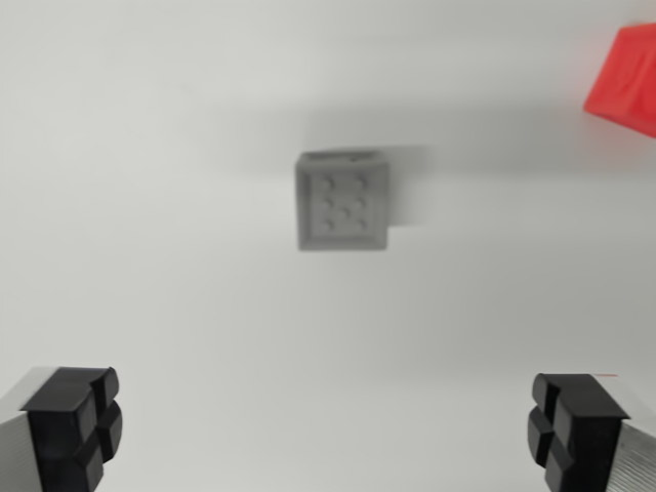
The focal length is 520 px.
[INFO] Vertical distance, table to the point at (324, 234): 0.050m.
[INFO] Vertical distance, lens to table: 0.354m.
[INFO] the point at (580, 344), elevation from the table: 0.000m.
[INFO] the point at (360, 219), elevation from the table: 0.049m.
